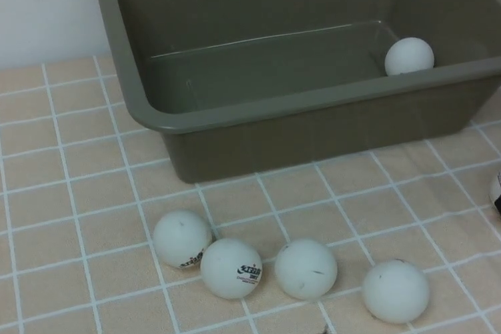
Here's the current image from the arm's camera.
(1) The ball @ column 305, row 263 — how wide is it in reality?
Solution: 3.8 cm.
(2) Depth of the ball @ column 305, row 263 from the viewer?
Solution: 37.3 cm.
